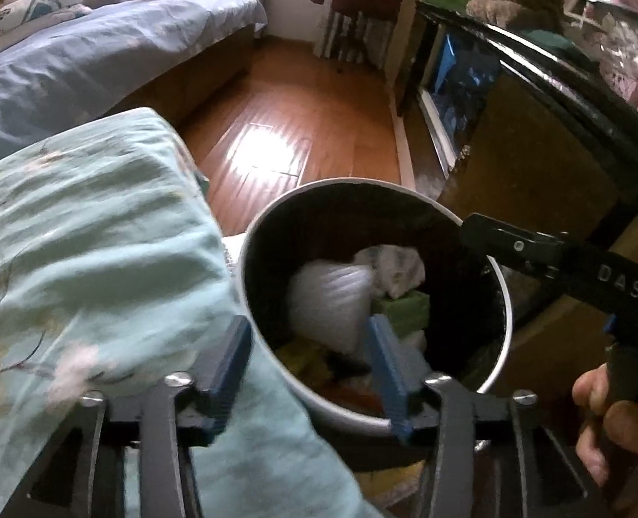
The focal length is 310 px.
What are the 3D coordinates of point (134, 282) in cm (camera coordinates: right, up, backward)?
(-9.7, -1.3, -14.2)

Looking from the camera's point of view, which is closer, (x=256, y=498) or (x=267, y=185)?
(x=256, y=498)

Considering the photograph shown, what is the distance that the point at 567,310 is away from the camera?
0.822 feet

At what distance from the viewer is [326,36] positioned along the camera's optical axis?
180.5cm

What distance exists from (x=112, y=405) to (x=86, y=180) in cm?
18.9

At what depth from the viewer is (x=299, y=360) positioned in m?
0.247

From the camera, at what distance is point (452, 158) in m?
0.648

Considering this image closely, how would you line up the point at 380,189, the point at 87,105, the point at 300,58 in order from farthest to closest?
1. the point at 300,58
2. the point at 87,105
3. the point at 380,189

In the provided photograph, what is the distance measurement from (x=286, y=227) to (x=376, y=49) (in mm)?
2260

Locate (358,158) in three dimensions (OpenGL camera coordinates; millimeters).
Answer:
(154, 385, -1126)

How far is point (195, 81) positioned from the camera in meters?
0.961

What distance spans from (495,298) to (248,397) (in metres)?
0.192

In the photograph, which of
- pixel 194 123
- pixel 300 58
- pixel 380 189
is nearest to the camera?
pixel 380 189

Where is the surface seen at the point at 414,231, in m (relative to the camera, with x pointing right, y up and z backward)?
(0.089, 0.025, -0.275)

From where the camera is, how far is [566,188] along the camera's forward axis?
0.253m

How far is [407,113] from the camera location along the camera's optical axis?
1061 millimetres

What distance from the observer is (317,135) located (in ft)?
3.880

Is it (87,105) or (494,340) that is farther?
(87,105)

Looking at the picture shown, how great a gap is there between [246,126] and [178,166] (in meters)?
1.055

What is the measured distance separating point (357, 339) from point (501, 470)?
196 millimetres

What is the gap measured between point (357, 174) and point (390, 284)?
857 millimetres

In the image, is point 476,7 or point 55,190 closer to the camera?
point 55,190

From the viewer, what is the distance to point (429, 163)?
752 millimetres
